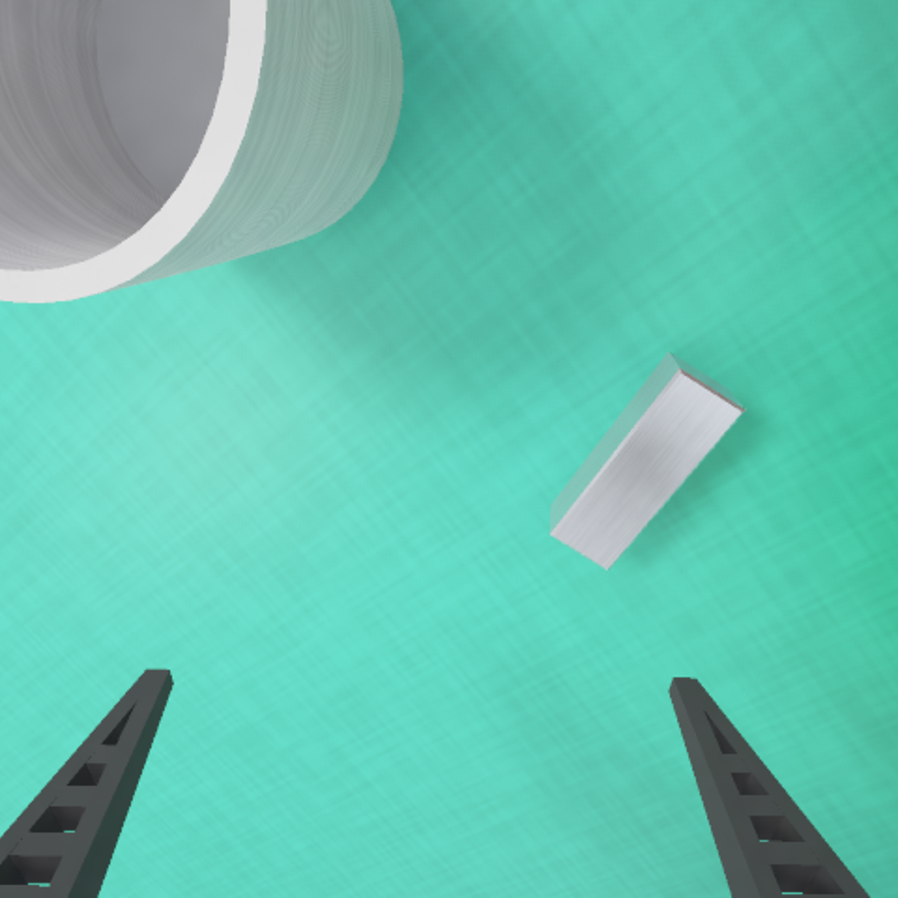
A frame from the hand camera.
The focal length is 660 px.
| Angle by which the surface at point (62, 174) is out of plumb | 2 deg |
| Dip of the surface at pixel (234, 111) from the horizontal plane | 0 deg |
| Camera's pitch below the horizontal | 67 deg |
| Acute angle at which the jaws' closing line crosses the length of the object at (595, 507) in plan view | 61 deg |
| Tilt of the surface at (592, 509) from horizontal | 0 deg |
